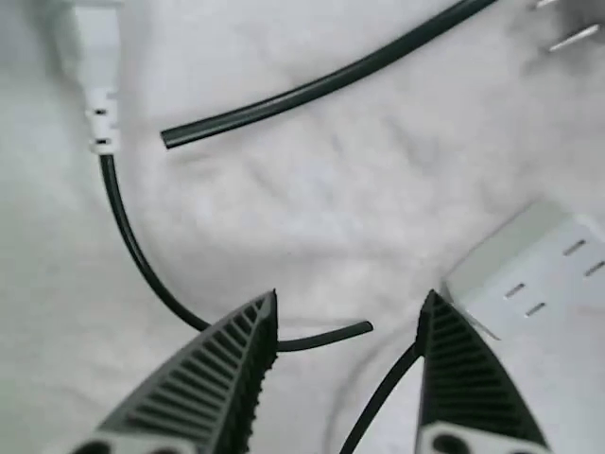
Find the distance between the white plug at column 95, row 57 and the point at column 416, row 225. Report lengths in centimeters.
11.1 centimeters
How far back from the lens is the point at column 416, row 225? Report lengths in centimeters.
15.3 centimeters
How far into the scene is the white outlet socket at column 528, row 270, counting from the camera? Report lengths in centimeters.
16.2 centimeters
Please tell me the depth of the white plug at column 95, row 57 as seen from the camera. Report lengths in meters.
0.102 meters
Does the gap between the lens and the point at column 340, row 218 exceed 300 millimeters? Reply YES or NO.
NO
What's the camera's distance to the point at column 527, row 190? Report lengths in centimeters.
14.8 centimeters
